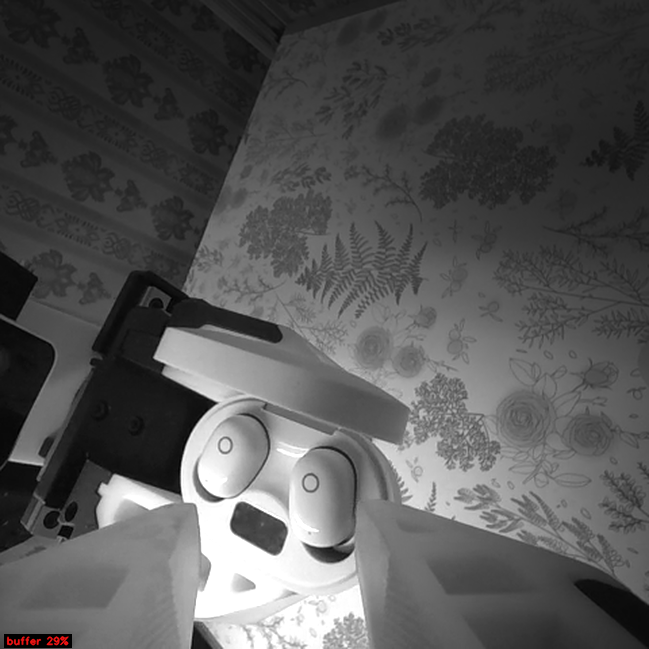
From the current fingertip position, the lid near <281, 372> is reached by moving 0 centimetres right, 2 centimetres up and 1 centimetre forward.
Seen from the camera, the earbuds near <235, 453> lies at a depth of 13 centimetres.
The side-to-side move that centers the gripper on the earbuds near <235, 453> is 1 centimetre left.
